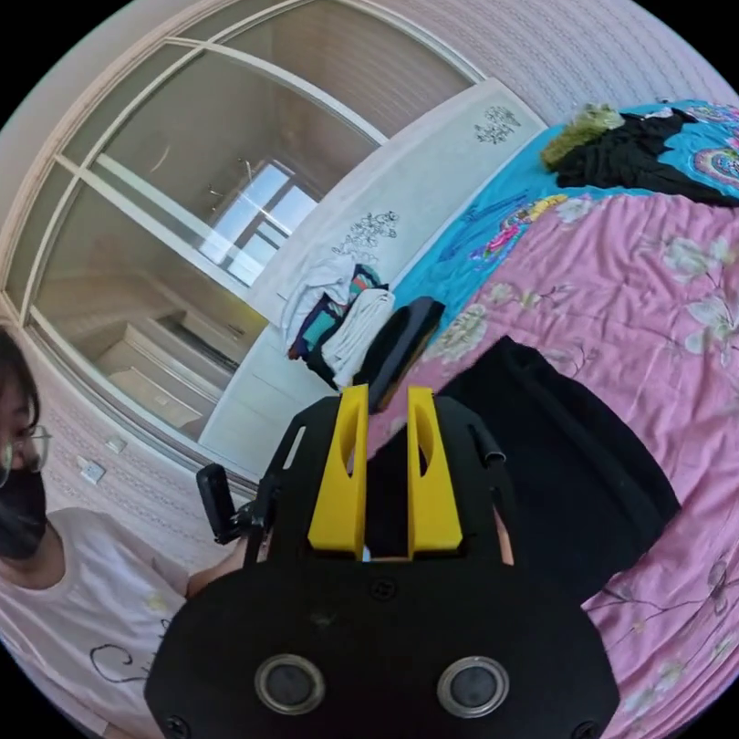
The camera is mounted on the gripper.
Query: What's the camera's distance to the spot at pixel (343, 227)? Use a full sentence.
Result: Relative to the camera, the spot at pixel (343, 227) sits at a depth of 1114 mm.
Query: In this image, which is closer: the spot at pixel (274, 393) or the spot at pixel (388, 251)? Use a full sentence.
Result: Measured from the camera, the closer of the spot at pixel (274, 393) and the spot at pixel (388, 251) is the spot at pixel (388, 251).
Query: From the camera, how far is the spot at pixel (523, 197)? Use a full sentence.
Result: Along the camera's viewing axis, the spot at pixel (523, 197) is 811 mm out.
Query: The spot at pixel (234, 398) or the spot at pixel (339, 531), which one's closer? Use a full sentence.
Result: Looking at the spot at pixel (339, 531) and the spot at pixel (234, 398), the camera sits closer to the spot at pixel (339, 531).
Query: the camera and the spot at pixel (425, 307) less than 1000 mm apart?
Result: yes
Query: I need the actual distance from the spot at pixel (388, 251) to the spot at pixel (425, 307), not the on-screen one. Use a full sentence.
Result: The spot at pixel (388, 251) and the spot at pixel (425, 307) are 572 mm apart.
